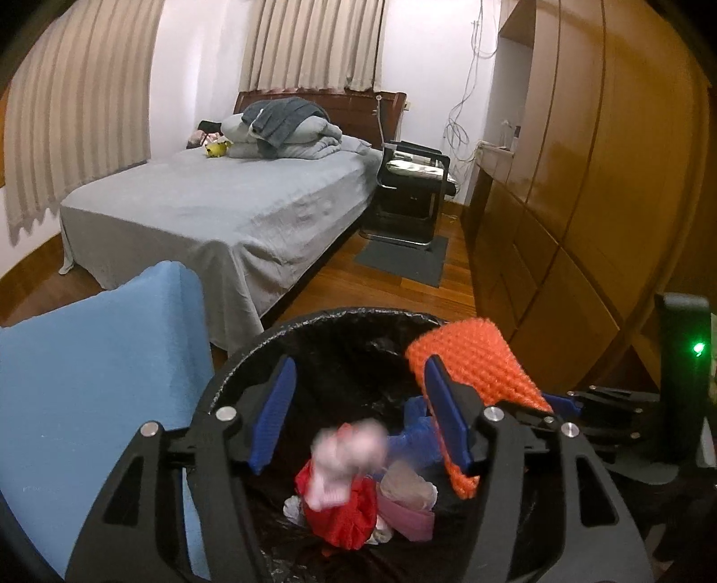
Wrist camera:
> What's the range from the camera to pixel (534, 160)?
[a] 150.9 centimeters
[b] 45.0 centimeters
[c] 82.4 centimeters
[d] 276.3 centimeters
[c] 82.4 centimeters
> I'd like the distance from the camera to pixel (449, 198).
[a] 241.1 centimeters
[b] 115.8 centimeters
[a] 241.1 centimeters
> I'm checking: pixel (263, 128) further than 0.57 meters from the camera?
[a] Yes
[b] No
[a] Yes
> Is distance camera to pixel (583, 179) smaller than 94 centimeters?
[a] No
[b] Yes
[b] Yes
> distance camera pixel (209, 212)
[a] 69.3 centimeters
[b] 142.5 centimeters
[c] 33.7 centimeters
[a] 69.3 centimeters
